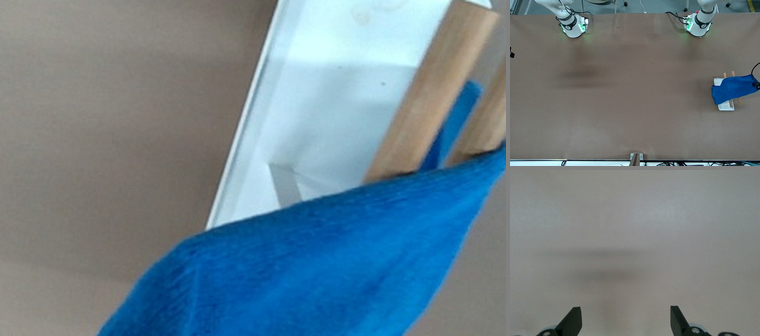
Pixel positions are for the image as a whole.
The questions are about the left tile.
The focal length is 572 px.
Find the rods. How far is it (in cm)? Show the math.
Location: (433, 84)
Edge pixels: (409, 87), (450, 107)
Size in the image = √((450 - 409)² + (107 - 87)²) = 46 px
Real size ≈ 1.5 cm
Depth = focal length × real size / size in the image = 572 × 1.5 / 46 = 18.7 cm
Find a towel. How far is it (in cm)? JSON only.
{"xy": [315, 304], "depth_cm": 18.8}
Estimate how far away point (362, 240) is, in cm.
18.2
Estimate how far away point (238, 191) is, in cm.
33.4
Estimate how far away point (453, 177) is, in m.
0.193
